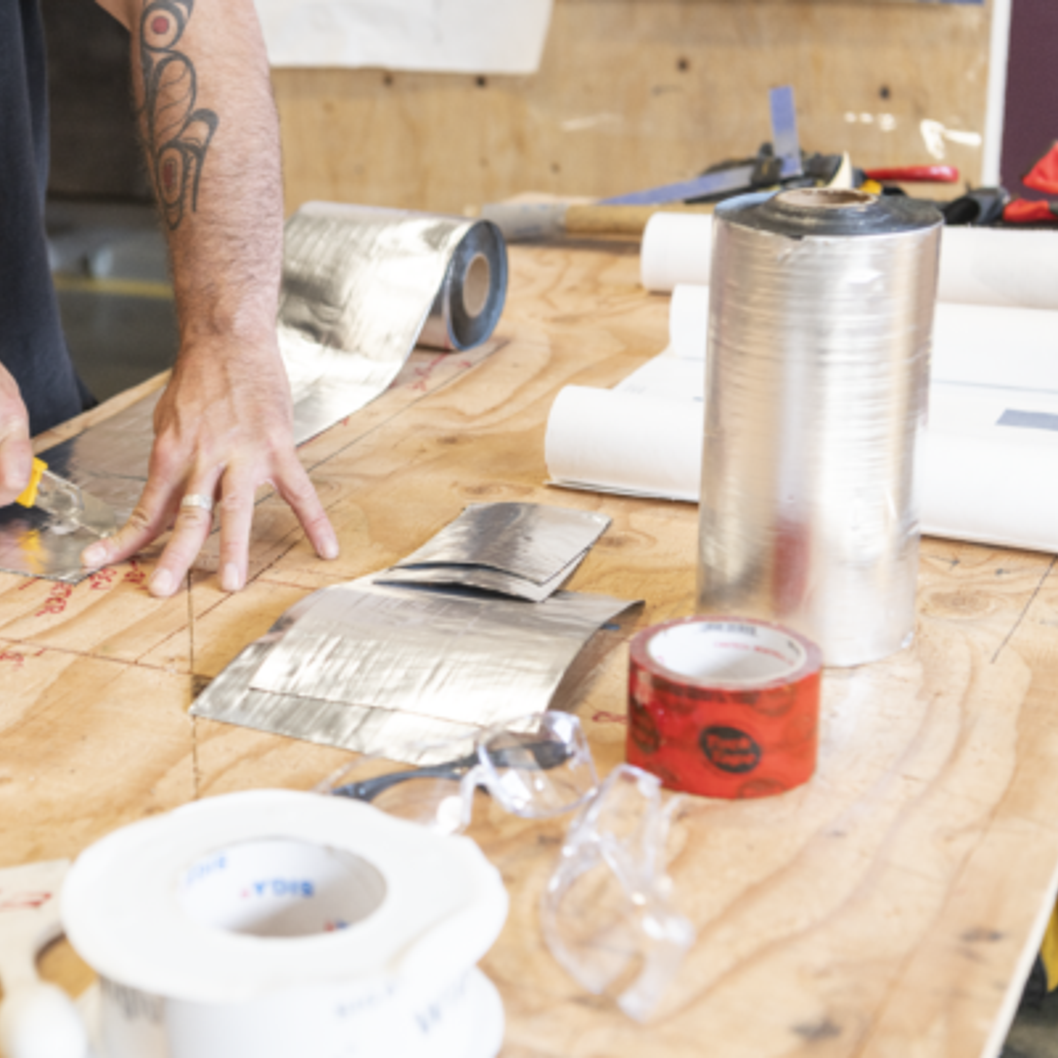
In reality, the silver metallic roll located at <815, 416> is 11.7 cm wide.
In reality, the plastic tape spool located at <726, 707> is 9.9 cm wide.
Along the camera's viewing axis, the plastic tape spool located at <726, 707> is 115.9 cm out.
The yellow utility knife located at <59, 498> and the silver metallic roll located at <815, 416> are 55.1 cm apart.
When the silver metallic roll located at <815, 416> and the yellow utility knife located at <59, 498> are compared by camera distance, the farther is the yellow utility knife.
